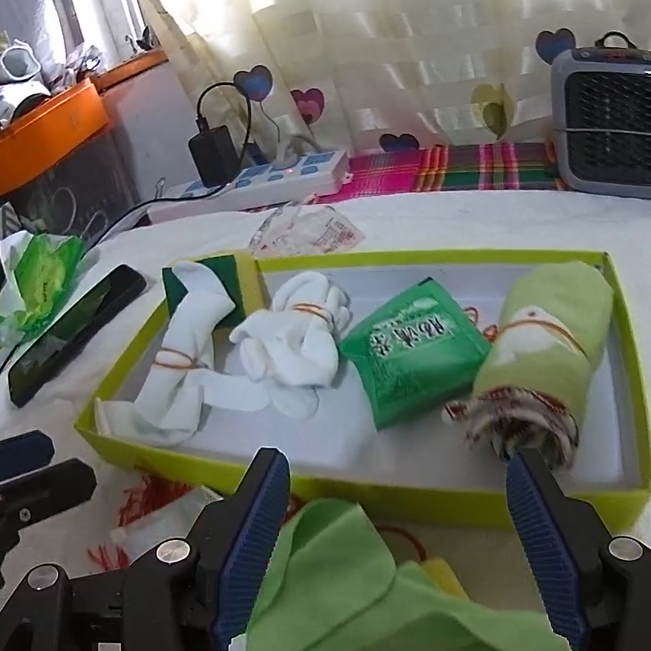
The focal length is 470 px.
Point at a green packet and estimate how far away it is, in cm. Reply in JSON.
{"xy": [416, 353], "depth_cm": 21.6}
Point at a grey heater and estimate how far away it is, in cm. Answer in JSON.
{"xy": [618, 102], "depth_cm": 30.4}
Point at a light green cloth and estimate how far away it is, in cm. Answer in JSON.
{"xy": [335, 607], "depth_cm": 11.9}
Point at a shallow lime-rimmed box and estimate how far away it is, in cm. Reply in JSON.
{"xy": [416, 469], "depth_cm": 19.3}
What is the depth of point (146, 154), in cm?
57.1
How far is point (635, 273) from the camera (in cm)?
26.5
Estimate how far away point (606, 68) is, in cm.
29.2
